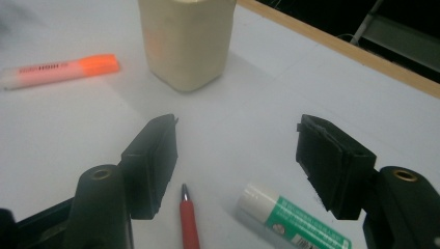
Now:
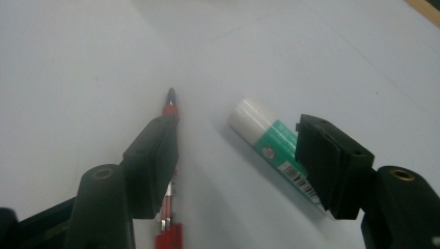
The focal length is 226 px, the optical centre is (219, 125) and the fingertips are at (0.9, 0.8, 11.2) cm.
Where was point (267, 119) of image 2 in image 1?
[272, 199]
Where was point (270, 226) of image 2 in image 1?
out of view
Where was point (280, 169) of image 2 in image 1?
[293, 242]
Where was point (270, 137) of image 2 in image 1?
[277, 214]
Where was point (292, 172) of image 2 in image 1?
[304, 244]
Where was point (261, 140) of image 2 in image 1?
[270, 217]
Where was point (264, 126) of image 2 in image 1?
[270, 205]
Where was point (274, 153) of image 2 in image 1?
[284, 228]
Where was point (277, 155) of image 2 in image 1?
[287, 229]
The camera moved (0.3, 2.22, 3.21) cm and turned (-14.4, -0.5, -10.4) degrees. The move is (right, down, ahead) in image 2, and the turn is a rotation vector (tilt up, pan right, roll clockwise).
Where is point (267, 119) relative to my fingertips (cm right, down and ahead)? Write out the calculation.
In image 1: (272, 199)
Lens distortion: small
Without the rotation = (272, 199) rotated by (14.4, 0.5, 10.4) degrees = (263, 148)
Disparity in y = 148 − 119 = 29 px
Pixels from centre = 148 − 125 = 23 px
Depth = (focal length × move down − pixels from centre × move ahead) ÷ disparity = (226 × 2.22 − 23 × 3.21) ÷ 29 = (501.72 − 73.83) ÷ 29 = 427.89 ÷ 29 = 14.8 cm
Right of the camera = (x − centre x) × depth ÷ focal length = (267 − 219) × 14.8 ÷ 226 = 3.1 cm
Down from the camera = (y − centre y) × depth ÷ focal length = (119 − 125) × 14.8 ÷ 226 = -0.4 cm
Offset = (right, down, depth) − fingertips = (3.1, -0.4, 14.8) − (0.9, 0.8, 11.2) = (2.2, -1.2, 3.6) cm
Between the fingers? no
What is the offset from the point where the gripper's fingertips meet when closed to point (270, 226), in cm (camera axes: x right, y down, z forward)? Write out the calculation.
In image 1: out of view, so can't triangulate
Depth ≈ 14.7 cm
Right of the camera = (x − centre x) × depth ÷ focal length = (270 − 219) × 14.7 ÷ 226 = 3.3 cm
Down from the camera = (y − centre y) × depth ÷ focal length = (226 − 125) × 14.7 ÷ 226 = 6.6 cm
Offset = (right, down, depth) − fingertips = (3.3, 6.6, 14.7) − (0.9, 0.8, 11.2) = (2.4, 5.8, 3.5) cm
Between the fingers? no
